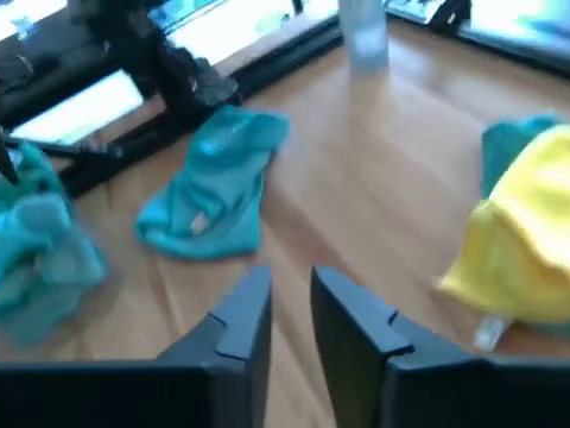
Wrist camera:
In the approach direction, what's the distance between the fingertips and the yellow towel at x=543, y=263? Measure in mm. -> 143 mm.
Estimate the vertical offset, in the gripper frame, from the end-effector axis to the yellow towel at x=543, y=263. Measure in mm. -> Down: 70 mm.
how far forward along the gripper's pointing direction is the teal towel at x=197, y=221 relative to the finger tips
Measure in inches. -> 12.7 in.
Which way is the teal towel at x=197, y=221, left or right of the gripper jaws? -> Left.
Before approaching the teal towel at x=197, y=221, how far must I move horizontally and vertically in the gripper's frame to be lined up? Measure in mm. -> Left: 82 mm and down: 110 mm.
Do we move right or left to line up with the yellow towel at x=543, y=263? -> Right.
